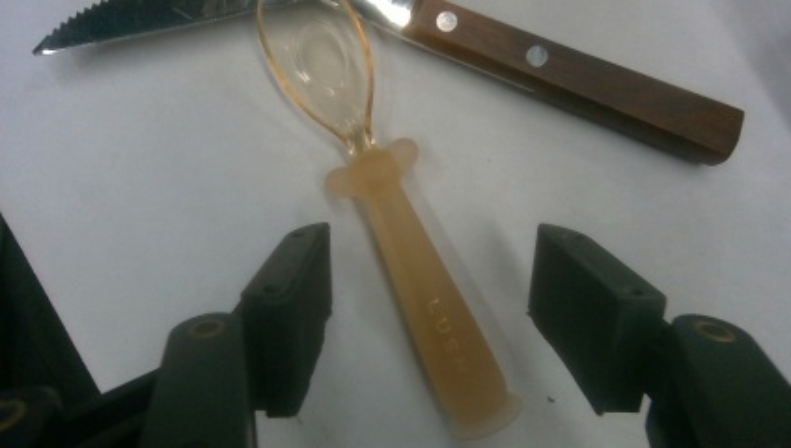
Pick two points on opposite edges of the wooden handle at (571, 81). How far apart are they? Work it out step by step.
Real size ≈ 9.6 cm
Edge pixels: (410, 23), (736, 142)
Size in pixels = √((736 - 410)² + (142 - 23)²) = 347 px
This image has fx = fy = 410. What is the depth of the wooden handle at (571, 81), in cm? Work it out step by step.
Distance = focal length × real size / size in pixels = 410 × 9.6 / 347 = 11.3 cm
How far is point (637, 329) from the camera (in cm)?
6.6
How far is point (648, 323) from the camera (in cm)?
6.5
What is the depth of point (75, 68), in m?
0.120
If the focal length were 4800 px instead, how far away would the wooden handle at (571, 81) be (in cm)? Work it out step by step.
Distance = focal length × real size / size in pixels = 4800 × 9.6 / 347 = 132.8 cm
